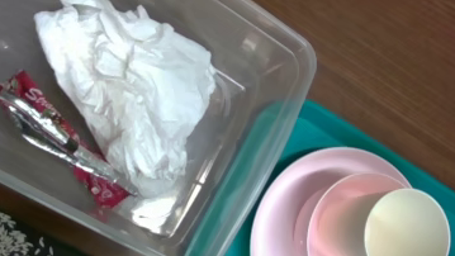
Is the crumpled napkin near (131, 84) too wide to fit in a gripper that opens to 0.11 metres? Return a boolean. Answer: True
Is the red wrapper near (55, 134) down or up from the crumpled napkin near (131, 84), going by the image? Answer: down
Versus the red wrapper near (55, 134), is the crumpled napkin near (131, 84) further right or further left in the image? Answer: right
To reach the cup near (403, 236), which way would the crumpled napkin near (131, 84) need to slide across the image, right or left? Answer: right
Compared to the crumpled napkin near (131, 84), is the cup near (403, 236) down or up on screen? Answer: down
